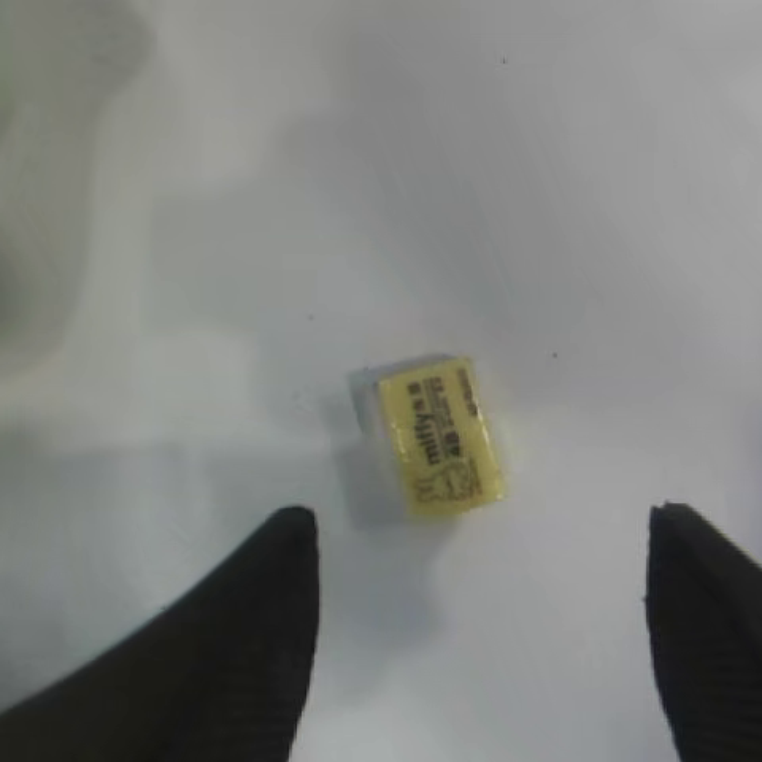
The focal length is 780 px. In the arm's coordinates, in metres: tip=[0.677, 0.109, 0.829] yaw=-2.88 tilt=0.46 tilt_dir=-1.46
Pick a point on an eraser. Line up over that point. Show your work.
Eraser: at (432, 440)
Spot straight below the gripper: (463, 517)
Offset right in the image ≈ -0.008 m
Offset up in the image ≈ 0.018 m
Image right, in the arm's axes = (cos(yaw), sin(yaw)) = (cos(-2.88), sin(-2.88)) = (-0.966, -0.259)
Image up, in the arm's axes = (-sin(yaw), cos(yaw)) = (0.259, -0.966)
Move = offset right × image right + offset up × image up = -0.008 × (-0.966, -0.259) + 0.018 × (0.259, -0.966) = (0.012, -0.015) m
New position = tip + move = (0.677, 0.109) + (0.012, -0.015) = (0.689, 0.094) m
Length of the move = √(0.012² + (-0.015)²) = 0.019 m
Lined up already (within 0.02 m)? 0.019 < 0.02, so yes
